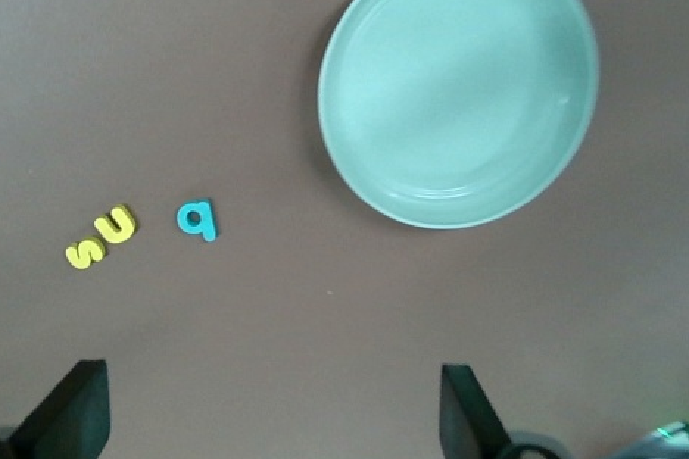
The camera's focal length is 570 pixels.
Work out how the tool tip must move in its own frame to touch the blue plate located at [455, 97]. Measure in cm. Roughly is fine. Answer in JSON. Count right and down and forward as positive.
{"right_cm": 11, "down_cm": -8, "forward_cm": 26}
